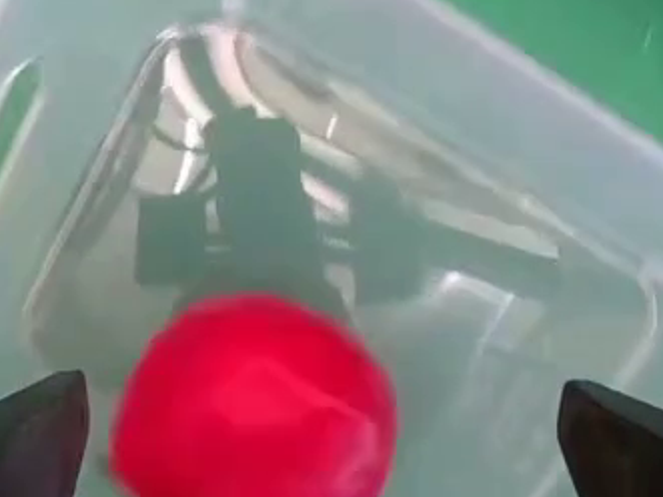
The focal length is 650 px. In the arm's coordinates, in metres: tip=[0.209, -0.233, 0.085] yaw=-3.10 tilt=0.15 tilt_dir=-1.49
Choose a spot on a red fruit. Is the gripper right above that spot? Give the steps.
Red fruit: pixel (257, 419)
Spot straight below the gripper: (307, 291)
Offset right in the image ≈ -0.014 m
Offset up in the image ≈ -0.013 m
Image right, in the arm's axes = (cos(yaw), sin(yaw)) = (cos(-3.10), sin(-3.10)) = (-0.999, -0.042)
Image up, in the arm's axes = (-sin(yaw), cos(yaw)) = (0.042, -0.999)
Move = offset right * image right + offset up * image up = -0.014 * (-0.999, -0.042) + (-0.013) * (0.042, -0.999) = (0.013, 0.014) m
New position = tip + move = (0.209, -0.233) + (0.013, 0.014) = (0.222, -0.219) m
Distance to move = sqrt(0.013^2 + 0.014^2) = 0.019 m
Lined up (within 0.02 m)? 0.019 < 0.02, so yes
